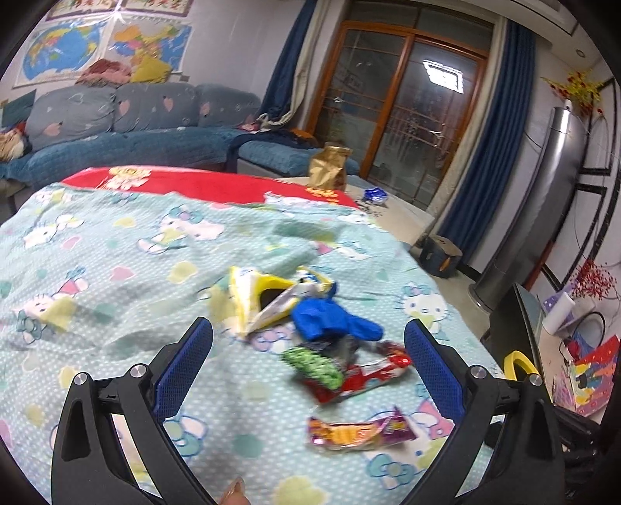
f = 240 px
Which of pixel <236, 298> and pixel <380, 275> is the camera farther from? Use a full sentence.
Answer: Between pixel <236, 298> and pixel <380, 275>, the greater distance from the camera belongs to pixel <380, 275>.
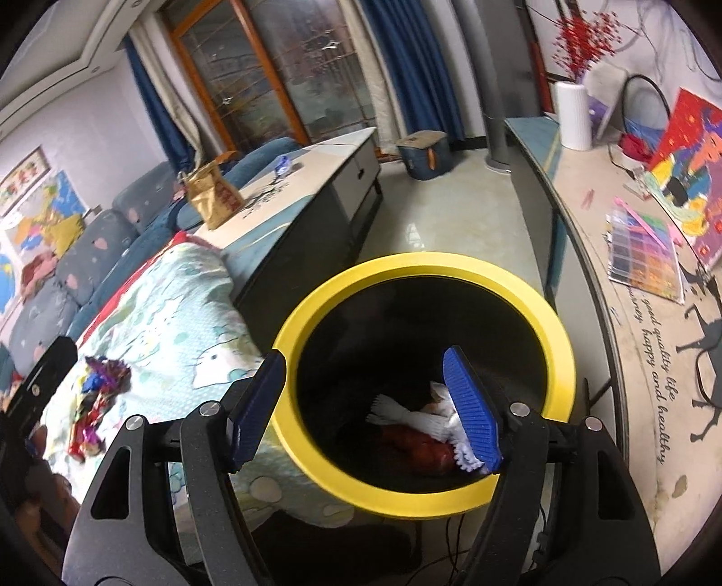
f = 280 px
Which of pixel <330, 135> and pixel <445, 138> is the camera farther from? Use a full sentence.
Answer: Between pixel <330, 135> and pixel <445, 138>, the greater distance from the camera belongs to pixel <330, 135>.
